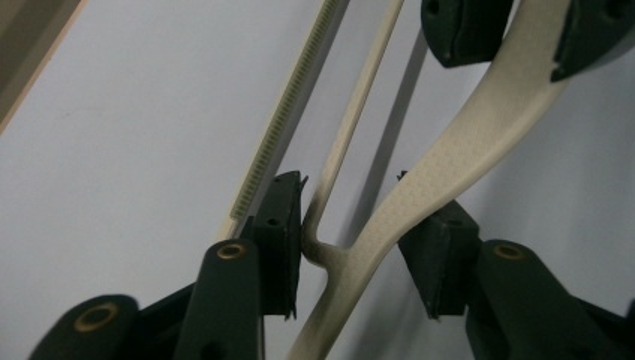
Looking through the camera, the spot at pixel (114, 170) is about 0.204m away.
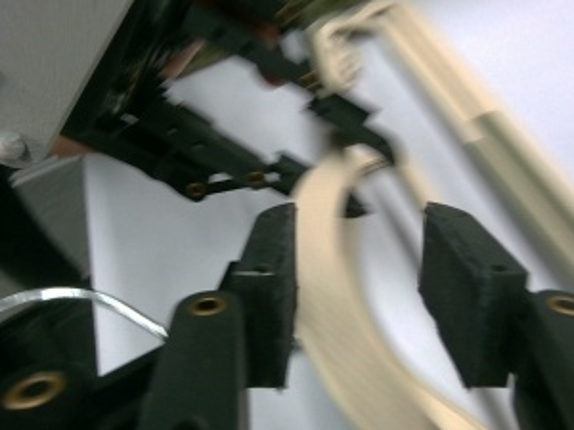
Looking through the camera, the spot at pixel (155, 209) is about 0.244m away.
